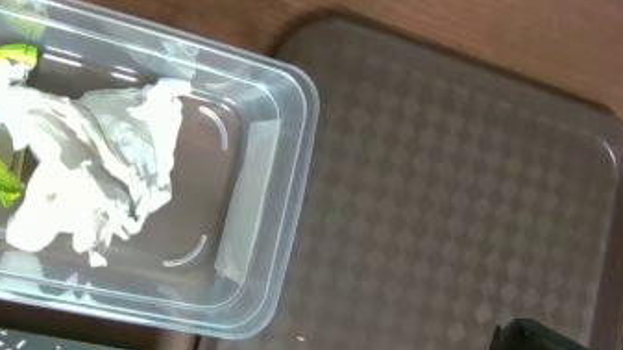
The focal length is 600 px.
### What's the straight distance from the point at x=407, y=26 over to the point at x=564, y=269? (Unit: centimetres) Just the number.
21.0

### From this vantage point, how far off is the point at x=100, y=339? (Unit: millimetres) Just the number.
349

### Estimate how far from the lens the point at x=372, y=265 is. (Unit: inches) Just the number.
16.3

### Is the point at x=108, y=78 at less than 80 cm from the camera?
Yes.

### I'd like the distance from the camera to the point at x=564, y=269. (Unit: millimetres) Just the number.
470

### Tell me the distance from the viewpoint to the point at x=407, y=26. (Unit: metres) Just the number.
0.428

